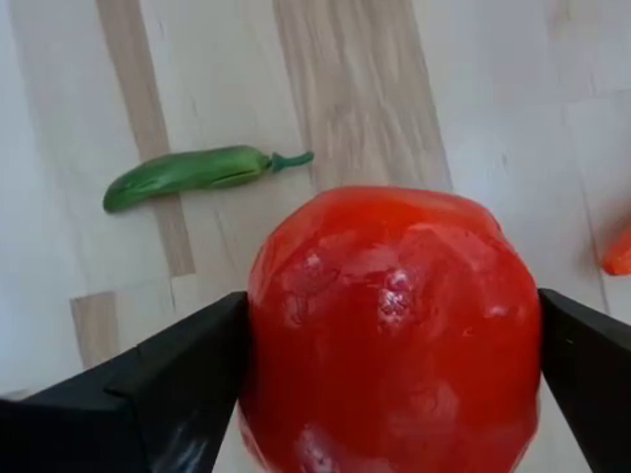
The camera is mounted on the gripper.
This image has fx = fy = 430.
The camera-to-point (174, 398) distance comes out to 7.1 cm.
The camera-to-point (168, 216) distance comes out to 13.5 cm.
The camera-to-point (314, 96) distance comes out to 13.2 cm.
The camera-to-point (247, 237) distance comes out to 13.4 cm.
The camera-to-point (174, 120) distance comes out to 13.5 cm.
